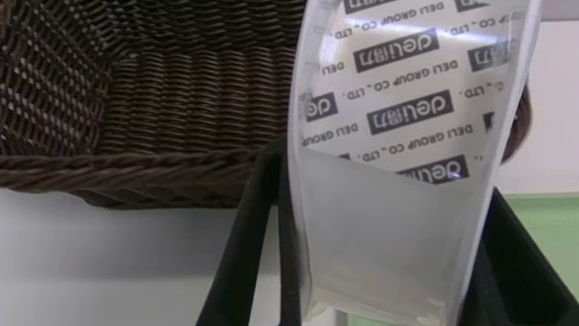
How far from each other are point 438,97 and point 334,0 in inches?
0.82

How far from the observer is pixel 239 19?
1.363 feet

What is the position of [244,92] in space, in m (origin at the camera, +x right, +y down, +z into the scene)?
(-0.032, -0.051, 0.410)

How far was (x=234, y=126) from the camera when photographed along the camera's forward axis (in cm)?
39.4

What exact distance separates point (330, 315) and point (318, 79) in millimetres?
267

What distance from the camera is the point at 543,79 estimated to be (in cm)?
40.6

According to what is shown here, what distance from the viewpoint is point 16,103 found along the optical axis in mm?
333

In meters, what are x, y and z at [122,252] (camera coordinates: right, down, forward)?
(-0.106, 0.057, 0.362)

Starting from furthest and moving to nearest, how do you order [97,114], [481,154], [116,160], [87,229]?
1. [97,114]
2. [87,229]
3. [116,160]
4. [481,154]

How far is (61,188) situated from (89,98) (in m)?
0.139

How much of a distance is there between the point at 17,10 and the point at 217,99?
13.6 cm

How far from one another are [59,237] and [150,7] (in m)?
0.172

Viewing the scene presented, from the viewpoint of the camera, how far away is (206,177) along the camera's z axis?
26.8 centimetres

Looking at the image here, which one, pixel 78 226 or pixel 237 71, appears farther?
pixel 237 71

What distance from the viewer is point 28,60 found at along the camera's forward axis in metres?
0.348

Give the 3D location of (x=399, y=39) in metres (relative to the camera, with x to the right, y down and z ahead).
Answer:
(0.015, -0.017, 0.075)

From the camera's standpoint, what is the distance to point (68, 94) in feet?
1.246

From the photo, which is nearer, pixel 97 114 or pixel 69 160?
pixel 69 160

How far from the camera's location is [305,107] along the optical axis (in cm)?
7.9

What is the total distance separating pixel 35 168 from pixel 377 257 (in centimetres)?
24.1

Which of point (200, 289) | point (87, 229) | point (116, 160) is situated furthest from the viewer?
point (87, 229)

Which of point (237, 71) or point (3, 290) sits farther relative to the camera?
point (237, 71)

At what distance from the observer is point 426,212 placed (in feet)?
0.241
